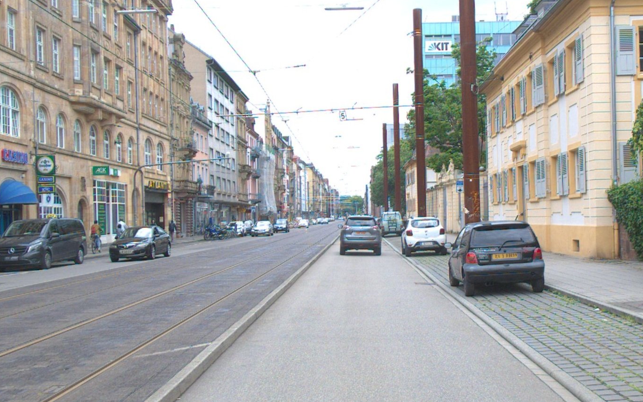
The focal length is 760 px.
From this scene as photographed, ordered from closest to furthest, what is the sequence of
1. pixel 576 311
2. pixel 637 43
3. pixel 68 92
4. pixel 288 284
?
pixel 576 311, pixel 288 284, pixel 637 43, pixel 68 92

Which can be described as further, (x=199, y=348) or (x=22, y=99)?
(x=22, y=99)

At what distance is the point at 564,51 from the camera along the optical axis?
79.0 feet

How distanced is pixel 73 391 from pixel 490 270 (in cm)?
952

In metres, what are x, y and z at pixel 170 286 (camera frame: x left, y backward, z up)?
(3.35, -17.09, -1.81)

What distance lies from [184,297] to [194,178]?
64.8 m

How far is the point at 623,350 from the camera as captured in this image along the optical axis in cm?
818

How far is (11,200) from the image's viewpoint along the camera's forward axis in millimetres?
36278

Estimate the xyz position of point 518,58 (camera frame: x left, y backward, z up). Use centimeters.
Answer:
(-784, -2996, 542)

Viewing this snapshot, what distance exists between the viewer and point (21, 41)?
39.0 metres

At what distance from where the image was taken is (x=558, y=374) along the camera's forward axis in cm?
735

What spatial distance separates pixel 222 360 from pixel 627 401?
13.9ft

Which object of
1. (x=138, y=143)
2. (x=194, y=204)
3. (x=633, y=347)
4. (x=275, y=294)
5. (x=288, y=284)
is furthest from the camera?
(x=194, y=204)

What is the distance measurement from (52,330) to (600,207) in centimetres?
1600

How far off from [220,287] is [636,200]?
10.8 m

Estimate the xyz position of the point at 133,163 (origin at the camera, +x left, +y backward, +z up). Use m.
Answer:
(14.00, -57.88, 2.64)

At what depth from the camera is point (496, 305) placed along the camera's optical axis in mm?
13038

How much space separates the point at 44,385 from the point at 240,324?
378 centimetres

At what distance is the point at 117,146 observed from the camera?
54.6 metres

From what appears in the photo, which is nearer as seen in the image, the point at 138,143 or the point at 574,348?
the point at 574,348

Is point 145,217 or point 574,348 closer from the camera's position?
point 574,348

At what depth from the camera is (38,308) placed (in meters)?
13.6

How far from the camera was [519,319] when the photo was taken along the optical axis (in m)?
11.1
